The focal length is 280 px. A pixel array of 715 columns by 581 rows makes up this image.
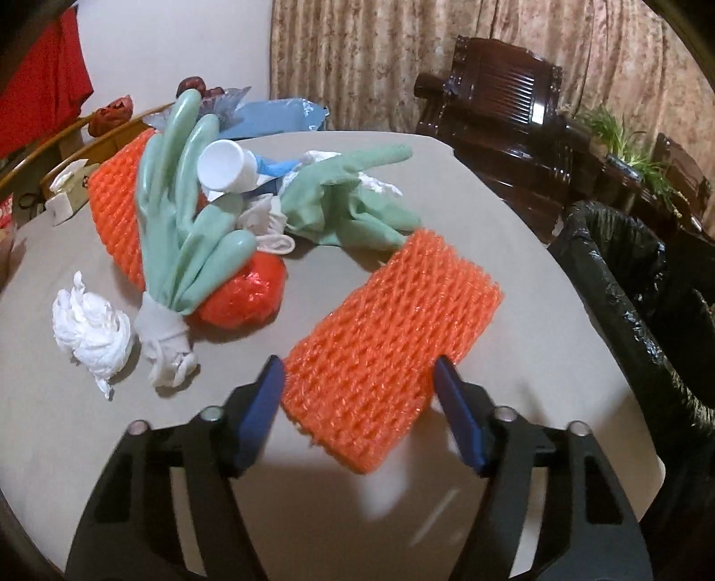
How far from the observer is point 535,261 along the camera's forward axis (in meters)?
0.204

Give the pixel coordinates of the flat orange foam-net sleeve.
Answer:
(393, 330)

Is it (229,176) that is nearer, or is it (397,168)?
(229,176)

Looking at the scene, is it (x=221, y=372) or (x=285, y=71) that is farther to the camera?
(x=285, y=71)

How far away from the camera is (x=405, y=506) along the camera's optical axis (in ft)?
0.290

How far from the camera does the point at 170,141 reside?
0.100 m

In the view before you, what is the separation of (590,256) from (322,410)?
230 mm

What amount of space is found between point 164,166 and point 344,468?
16.7 cm

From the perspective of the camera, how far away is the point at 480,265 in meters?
0.194

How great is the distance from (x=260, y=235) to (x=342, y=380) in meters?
0.093

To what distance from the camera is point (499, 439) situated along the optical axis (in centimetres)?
6.5

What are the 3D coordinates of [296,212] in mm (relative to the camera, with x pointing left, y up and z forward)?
(40, 51, 163)

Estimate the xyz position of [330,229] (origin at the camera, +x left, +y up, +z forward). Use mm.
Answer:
(21, 45, 192)

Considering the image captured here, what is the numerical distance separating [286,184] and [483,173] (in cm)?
119.1

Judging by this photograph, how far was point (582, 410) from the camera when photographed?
0.368 ft

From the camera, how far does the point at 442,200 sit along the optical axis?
26.1cm

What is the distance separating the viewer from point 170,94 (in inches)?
42.22
